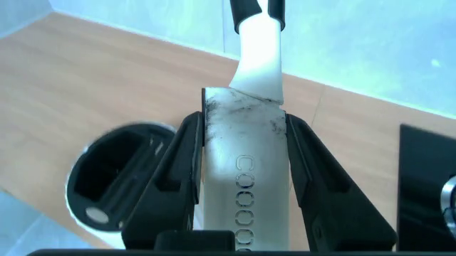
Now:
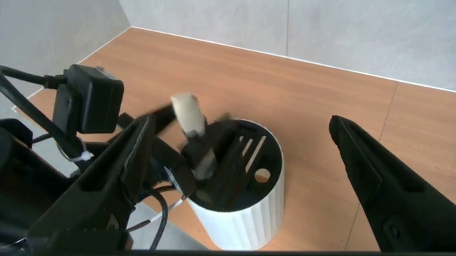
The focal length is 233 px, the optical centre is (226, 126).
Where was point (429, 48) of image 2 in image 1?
[349, 55]
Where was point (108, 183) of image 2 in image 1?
on the gripper
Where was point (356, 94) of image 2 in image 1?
[288, 95]
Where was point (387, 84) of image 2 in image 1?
[316, 87]
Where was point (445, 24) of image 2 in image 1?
[361, 33]
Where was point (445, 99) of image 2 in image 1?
[363, 102]
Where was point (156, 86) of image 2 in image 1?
[79, 81]
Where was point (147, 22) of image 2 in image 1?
[73, 6]
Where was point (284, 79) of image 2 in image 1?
[220, 78]
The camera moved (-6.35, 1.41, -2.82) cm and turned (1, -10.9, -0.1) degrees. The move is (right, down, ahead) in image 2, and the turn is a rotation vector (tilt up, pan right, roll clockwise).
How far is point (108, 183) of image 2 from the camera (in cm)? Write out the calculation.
Match in image 1: it moves with the camera, so can't triangulate
Depth by eye ≈ 7.6 cm
